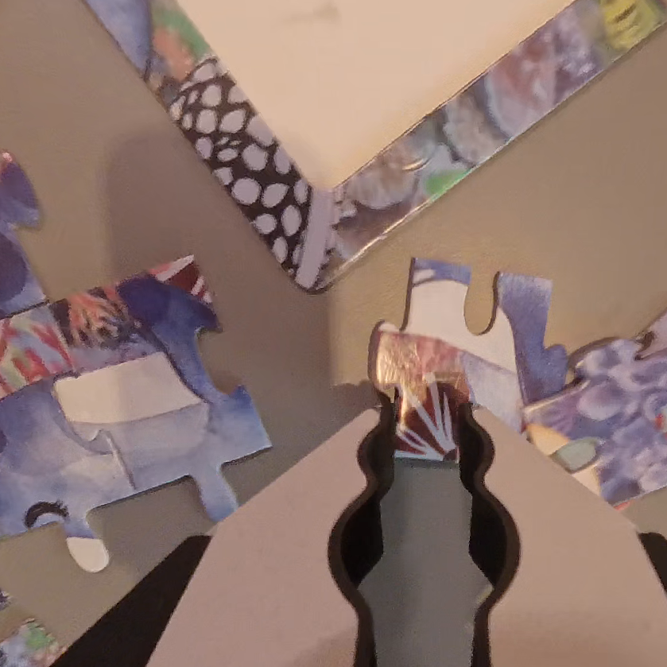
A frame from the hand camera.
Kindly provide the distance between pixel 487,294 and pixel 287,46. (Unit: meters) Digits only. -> 0.068
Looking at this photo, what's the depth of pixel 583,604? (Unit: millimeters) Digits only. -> 73
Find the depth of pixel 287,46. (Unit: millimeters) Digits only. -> 156
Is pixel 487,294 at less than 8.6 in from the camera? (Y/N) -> Y
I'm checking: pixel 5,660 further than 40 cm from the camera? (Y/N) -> N
